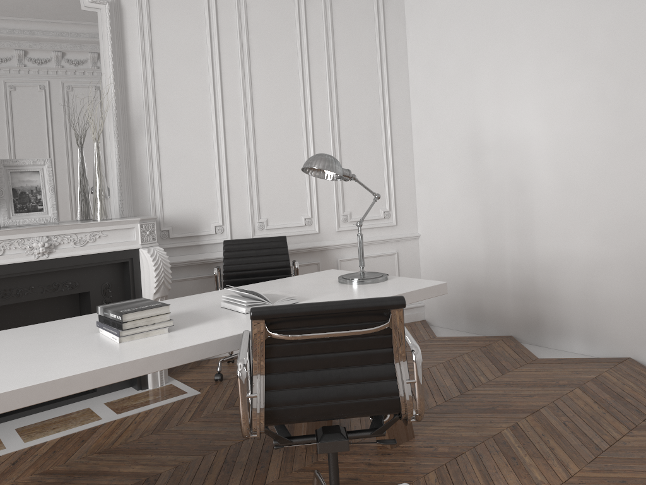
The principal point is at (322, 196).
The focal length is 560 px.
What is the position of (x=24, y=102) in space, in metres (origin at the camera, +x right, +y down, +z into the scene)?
(-1.95, -0.62, 3.64)

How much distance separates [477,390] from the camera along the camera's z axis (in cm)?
333

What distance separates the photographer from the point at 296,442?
192 cm

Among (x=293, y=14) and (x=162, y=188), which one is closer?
(x=162, y=188)

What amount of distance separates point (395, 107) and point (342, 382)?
11.8 feet

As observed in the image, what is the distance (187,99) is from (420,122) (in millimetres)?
2056

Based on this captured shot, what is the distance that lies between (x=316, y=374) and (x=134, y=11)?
3354mm

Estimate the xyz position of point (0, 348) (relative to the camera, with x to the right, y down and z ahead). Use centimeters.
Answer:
(-119, 56, 205)

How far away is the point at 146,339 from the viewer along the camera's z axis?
206cm

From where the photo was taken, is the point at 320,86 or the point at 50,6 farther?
the point at 320,86

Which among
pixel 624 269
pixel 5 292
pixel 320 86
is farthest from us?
pixel 320 86

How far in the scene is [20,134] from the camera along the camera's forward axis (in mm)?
3615

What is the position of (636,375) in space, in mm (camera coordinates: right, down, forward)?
(1918, 1091, 3415)

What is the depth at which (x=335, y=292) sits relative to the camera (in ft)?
8.98

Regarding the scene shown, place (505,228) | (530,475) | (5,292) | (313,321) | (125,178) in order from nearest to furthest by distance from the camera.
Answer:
(313,321) → (530,475) → (5,292) → (125,178) → (505,228)

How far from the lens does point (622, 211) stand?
3.73 meters

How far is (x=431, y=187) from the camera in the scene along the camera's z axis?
196 inches

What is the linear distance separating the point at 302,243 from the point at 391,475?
242cm

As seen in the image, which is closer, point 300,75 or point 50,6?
point 50,6

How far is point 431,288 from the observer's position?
9.06ft

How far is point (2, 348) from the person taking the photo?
205cm

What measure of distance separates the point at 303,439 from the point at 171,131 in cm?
288

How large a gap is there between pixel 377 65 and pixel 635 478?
3633 millimetres
